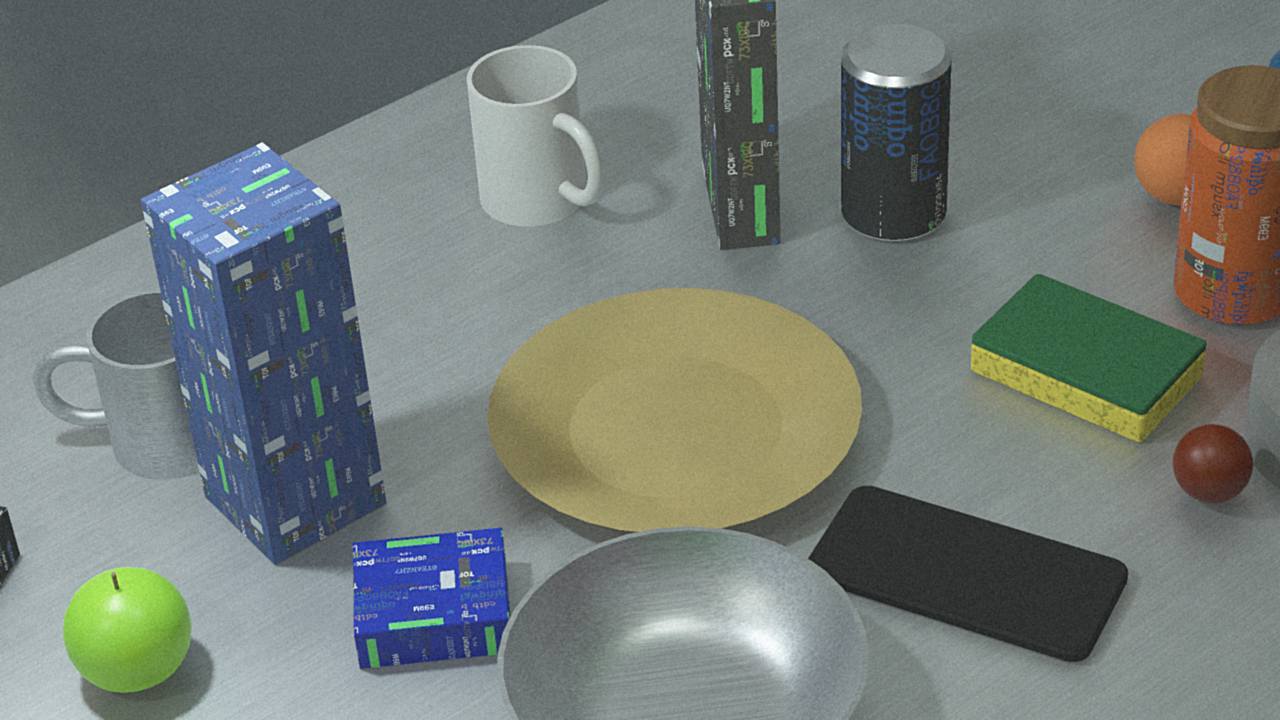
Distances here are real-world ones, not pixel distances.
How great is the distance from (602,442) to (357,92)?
1.83 m

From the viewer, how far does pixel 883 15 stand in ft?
5.90

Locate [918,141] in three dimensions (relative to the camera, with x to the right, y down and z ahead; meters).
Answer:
(0.167, -0.131, 1.547)

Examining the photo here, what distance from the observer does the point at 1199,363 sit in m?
1.47

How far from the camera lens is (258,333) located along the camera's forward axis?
1.31 m

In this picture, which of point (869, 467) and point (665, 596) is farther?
point (869, 467)

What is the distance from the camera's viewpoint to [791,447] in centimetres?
144.6

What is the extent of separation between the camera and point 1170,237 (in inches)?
62.52

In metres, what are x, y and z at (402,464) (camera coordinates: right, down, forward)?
(-0.135, 0.059, 1.463)

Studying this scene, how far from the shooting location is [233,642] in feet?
4.47

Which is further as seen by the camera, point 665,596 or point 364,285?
point 364,285

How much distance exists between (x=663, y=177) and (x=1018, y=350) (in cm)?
30.0

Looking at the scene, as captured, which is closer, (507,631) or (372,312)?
(507,631)

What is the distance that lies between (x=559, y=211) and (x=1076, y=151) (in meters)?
0.34

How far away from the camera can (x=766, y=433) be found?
4.795 ft

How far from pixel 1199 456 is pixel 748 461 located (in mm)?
247

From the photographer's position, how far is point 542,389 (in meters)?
1.49
